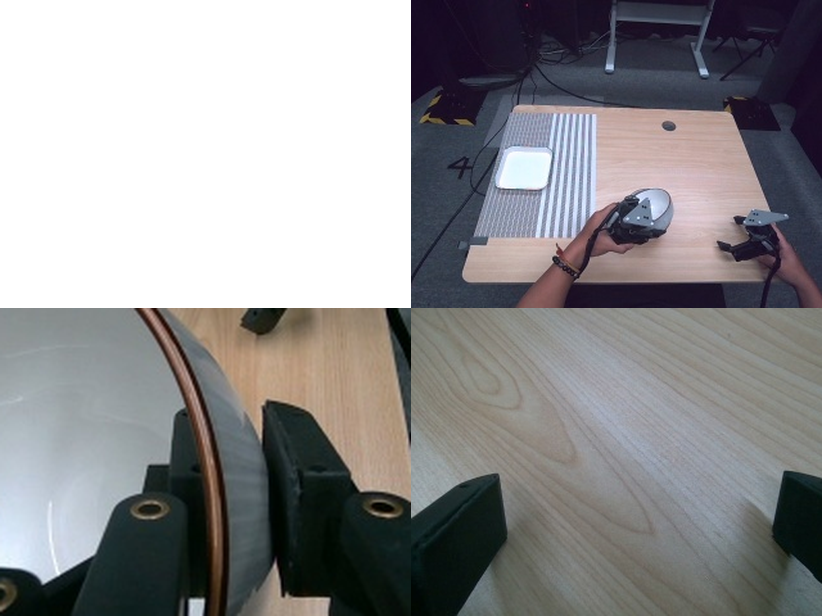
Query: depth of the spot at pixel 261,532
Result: About 3.6 in.
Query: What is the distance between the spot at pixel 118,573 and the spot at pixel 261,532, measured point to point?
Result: They're about 1.5 in apart.
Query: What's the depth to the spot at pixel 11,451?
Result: It's about 6.7 in away.
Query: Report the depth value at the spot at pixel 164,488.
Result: It's 3.5 in away.
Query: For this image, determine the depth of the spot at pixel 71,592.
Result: Roughly 2.8 in.
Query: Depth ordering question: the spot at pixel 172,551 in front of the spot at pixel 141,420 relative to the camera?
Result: Yes.
